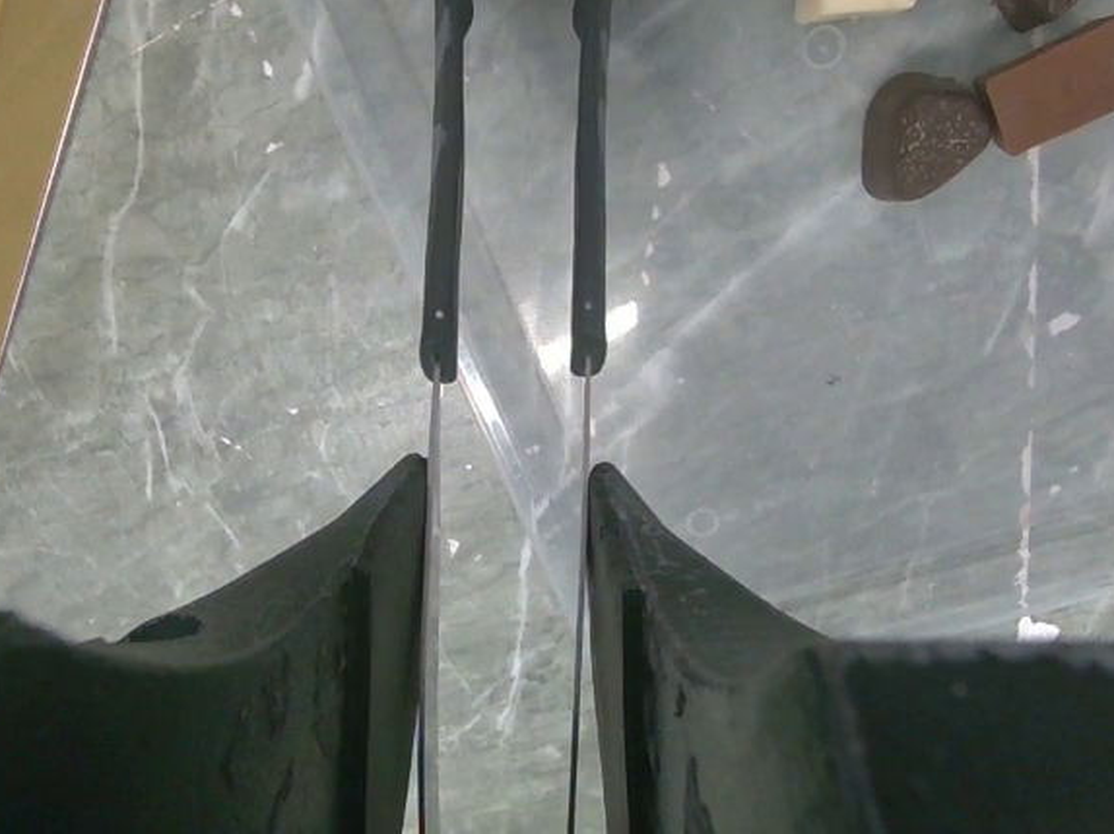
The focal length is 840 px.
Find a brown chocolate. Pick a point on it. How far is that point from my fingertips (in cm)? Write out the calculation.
Where the fingertips would meet: at (512, 472), depth ~ 14.9 cm
Brown chocolate: at (1078, 78), depth ~ 20.0 cm
Ahead = object depth - fingertip depth = 20.0 - 14.9 = 5.1 cm
Right of the fingertips ~ 13.4 cm
Down from the fingertips ~ -8.9 cm
Distance = sqrt(ahead**2 + right**2 + down**2) = sqrt(5.1**2 + 13.4**2 + (-8.9)**2) = 16.9 cm
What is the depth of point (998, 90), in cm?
20.2
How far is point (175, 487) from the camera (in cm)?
28.5
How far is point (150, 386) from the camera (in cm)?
26.8
